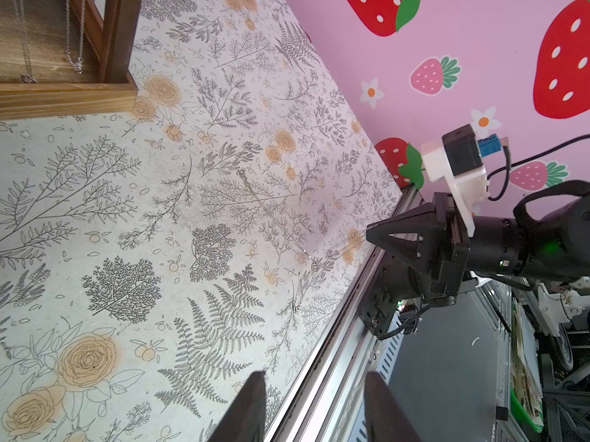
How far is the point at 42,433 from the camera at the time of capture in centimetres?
21.9

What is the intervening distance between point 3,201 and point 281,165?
294 mm

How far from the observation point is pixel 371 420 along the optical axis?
0.251ft

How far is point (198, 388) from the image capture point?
28.5 centimetres

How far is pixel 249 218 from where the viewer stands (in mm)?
374

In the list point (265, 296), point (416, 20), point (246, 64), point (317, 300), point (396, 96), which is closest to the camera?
point (265, 296)

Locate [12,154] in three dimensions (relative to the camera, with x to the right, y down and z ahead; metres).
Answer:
(-0.240, -0.054, 0.260)

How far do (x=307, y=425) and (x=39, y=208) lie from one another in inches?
14.01

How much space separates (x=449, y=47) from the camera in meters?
0.49

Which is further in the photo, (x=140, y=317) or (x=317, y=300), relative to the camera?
(x=317, y=300)

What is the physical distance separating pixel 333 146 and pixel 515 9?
1.183 ft

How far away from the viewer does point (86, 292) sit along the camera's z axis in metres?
0.26

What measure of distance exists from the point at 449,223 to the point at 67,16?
45.2 cm

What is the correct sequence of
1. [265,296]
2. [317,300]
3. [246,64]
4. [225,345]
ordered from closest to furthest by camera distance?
[225,345]
[265,296]
[317,300]
[246,64]

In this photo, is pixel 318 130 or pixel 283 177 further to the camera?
pixel 318 130

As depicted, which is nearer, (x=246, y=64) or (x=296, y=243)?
(x=296, y=243)

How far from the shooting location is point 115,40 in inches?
9.86

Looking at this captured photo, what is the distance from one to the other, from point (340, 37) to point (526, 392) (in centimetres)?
106.4

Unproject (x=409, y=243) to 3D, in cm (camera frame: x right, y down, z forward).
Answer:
(13.2, 2.5, 29.8)

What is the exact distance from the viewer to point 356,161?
0.56 metres

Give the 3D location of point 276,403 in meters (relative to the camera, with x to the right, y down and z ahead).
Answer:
(-0.021, 0.206, 0.324)

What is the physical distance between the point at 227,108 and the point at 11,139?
0.22 meters

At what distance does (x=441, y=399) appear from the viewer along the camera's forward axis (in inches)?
19.63
